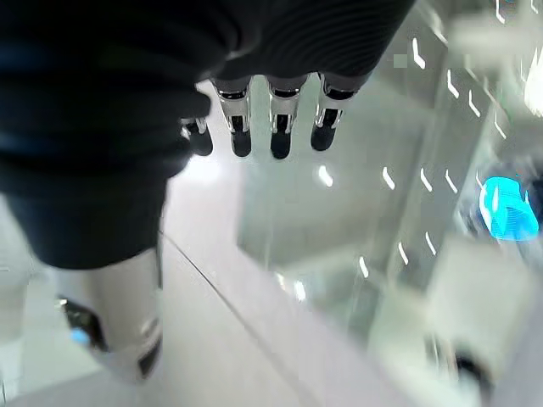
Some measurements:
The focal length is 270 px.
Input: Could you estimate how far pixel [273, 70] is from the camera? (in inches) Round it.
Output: 4 in
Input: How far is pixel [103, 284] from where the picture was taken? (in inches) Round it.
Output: 3 in
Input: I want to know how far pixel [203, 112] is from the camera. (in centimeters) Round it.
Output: 8 cm
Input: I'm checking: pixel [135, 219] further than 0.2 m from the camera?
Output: no
